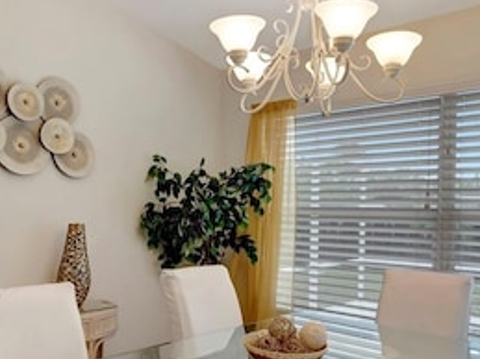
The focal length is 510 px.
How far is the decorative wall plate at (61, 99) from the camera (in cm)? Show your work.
Opposite edges: (57, 76), (57, 118)
Actual size: about 24.4 cm
Size in pixels = 118 - 76 = 42 px
Distance = focal length * actual size / size in pixels = 510 * 24.4 / 42 = 296.3 cm
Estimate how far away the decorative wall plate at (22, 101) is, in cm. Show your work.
Opposite edges: (24, 82), (24, 121)
Actual size: about 21.7 cm
Size in pixels = 121 - 82 = 39 px
Distance = focal length * actual size / size in pixels = 510 * 21.7 / 39 = 283.8 cm
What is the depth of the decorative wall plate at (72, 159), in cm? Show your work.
Opposite edges: (57, 170), (89, 139)
Actual size: about 27.1 cm
Size in pixels = sqrt((89 - 57)^2 + (170 - 139)^2) = 45 px
Distance = focal length * actual size / size in pixels = 510 * 27.1 / 45 = 307.1 cm
